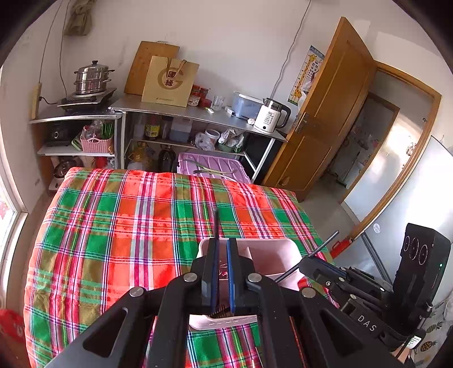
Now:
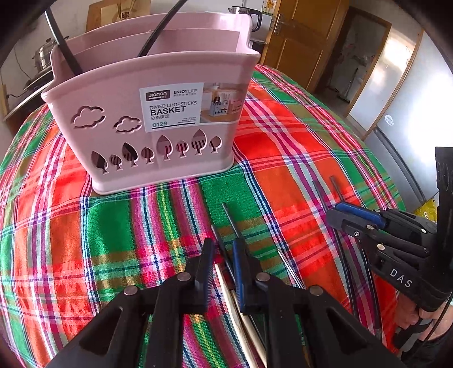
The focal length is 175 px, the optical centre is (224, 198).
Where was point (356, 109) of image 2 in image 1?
[352, 196]
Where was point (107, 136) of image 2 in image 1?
[225, 321]
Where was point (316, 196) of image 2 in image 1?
hidden
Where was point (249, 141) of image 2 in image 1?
hidden
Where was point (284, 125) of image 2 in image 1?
hidden
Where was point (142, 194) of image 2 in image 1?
[223, 332]
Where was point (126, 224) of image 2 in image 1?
[217, 346]
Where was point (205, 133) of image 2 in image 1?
hidden
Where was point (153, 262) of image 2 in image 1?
[230, 362]
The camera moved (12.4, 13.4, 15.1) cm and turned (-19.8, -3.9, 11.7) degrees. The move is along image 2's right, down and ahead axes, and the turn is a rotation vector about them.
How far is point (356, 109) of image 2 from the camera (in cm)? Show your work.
Same point in image 1: (352, 196)
Lens distortion: too large to triangulate
Depth by eye ≈ 180.9 cm
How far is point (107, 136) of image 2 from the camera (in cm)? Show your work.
Same point in image 1: (225, 321)
Lens distortion: too large to triangulate
Depth by eye ≈ 9.4 cm
